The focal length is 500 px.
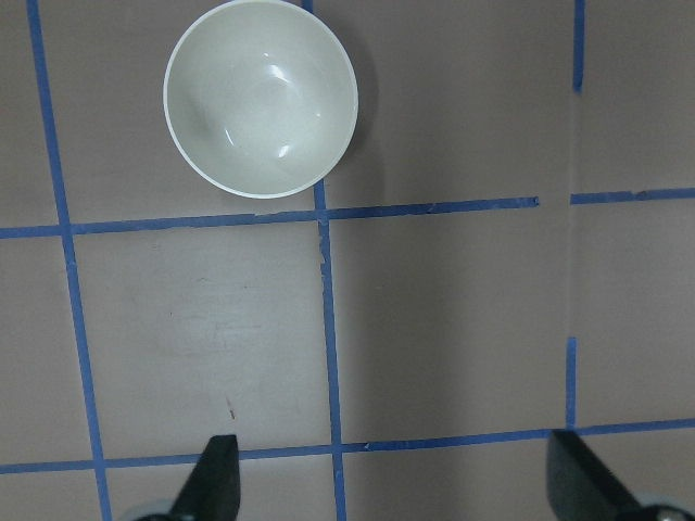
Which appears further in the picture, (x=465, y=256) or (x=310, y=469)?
(x=310, y=469)

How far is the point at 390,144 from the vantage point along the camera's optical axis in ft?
1.530

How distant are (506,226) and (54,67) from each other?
43.5 cm

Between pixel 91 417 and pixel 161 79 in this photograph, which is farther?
pixel 91 417

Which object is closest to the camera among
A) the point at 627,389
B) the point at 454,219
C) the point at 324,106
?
the point at 324,106

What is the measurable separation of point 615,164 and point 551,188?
0.064 metres

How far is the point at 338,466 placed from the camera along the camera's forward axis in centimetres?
51.6

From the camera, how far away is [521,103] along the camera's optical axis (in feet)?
1.518

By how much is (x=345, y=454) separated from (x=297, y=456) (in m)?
0.050

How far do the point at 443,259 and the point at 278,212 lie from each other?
164 mm

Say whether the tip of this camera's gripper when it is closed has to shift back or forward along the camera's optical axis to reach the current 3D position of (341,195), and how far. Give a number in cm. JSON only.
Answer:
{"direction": "forward", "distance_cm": 31.3}

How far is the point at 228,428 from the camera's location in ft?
1.660

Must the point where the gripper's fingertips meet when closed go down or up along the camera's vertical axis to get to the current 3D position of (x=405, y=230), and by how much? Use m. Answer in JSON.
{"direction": "up", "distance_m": 0.088}

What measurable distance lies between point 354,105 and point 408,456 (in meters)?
0.349

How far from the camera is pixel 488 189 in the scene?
0.474 meters

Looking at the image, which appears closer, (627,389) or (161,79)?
(161,79)

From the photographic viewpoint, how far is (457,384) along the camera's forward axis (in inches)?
19.92

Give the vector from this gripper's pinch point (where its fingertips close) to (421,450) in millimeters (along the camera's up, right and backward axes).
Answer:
(-136, 61, -356)

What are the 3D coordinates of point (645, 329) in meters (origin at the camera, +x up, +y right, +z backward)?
(-0.067, 0.295, -0.503)

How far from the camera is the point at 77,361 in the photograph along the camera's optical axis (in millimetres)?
489

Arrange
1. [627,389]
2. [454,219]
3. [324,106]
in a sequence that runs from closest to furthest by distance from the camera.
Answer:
[324,106] → [454,219] → [627,389]

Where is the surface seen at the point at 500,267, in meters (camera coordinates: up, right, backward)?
(-0.005, 0.145, -0.487)

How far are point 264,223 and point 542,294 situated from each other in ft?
0.913

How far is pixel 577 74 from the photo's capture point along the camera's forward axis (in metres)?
0.460

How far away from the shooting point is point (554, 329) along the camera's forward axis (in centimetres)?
50.0

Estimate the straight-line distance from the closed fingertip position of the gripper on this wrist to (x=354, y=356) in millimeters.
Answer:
339

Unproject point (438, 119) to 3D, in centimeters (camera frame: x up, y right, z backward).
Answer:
(13.1, 8.1, -46.3)
